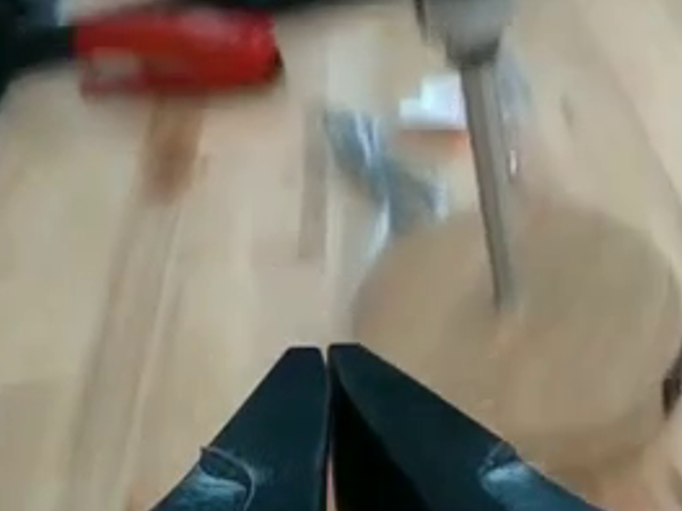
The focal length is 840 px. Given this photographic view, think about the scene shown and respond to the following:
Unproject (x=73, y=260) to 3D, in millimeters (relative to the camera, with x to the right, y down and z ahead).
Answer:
(-169, 3, 522)

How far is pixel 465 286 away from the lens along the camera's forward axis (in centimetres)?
38.5

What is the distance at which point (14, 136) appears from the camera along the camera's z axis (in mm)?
668

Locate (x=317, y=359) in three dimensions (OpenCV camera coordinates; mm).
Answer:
(-3, 12, 102)

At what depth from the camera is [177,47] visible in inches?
24.78

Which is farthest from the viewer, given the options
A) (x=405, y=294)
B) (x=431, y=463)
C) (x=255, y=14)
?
(x=255, y=14)

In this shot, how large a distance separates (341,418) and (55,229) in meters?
0.501

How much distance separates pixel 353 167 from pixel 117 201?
6.45 inches

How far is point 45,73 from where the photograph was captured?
0.742m

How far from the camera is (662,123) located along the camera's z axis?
495 mm

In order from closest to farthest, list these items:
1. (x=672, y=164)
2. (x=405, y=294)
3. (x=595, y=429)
(x=595, y=429)
(x=405, y=294)
(x=672, y=164)

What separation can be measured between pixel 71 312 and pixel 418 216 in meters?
0.208

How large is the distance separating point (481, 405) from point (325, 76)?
35.0cm

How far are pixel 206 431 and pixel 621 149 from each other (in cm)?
27.7

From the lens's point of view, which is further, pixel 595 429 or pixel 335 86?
pixel 335 86

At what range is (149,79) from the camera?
65.6 centimetres

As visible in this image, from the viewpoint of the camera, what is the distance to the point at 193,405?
16.23 inches

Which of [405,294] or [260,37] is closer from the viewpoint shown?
[405,294]

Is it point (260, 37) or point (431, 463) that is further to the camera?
point (260, 37)

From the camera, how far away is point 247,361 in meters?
0.426

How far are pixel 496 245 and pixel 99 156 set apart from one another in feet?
1.192

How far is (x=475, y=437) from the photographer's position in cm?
8.1

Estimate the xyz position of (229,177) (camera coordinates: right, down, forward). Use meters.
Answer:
(-0.074, -0.051, 0.553)
